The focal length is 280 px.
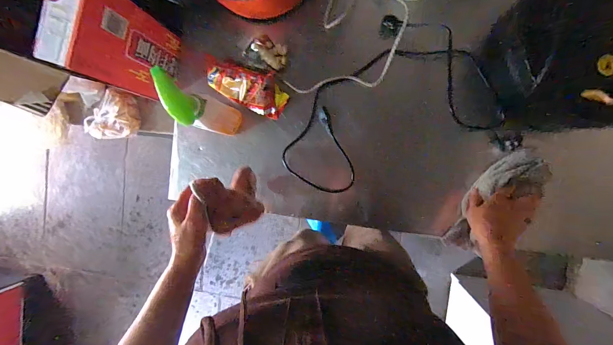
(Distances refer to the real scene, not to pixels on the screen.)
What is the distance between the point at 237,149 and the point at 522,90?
609 mm

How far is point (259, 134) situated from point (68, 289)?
1.640 metres

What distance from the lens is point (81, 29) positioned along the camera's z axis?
1.546 feet

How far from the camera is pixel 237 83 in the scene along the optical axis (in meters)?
0.624

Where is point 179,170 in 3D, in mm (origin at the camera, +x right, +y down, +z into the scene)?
(-312, -4, 690)

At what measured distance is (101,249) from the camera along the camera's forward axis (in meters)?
1.509

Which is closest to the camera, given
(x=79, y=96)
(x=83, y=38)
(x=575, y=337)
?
(x=83, y=38)

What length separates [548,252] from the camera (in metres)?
1.192

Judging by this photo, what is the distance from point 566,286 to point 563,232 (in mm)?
267

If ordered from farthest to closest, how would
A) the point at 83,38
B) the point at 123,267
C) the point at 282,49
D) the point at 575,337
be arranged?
the point at 123,267
the point at 575,337
the point at 282,49
the point at 83,38

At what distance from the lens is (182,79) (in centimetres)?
70.0

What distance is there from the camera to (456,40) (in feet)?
1.947

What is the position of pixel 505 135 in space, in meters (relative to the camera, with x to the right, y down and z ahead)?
(0.409, -0.075, 0.577)

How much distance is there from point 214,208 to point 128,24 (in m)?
0.407

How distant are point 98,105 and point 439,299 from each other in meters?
1.586

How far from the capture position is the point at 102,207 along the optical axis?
5.043 ft

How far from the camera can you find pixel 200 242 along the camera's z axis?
0.417 metres

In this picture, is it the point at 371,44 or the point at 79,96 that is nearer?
the point at 371,44

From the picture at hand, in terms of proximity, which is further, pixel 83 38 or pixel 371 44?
pixel 371 44

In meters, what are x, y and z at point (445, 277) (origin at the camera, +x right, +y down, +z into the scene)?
(0.659, 0.499, 1.335)

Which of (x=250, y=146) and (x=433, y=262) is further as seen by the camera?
(x=433, y=262)

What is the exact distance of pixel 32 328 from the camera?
5.243ft

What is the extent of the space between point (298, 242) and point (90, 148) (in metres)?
1.433
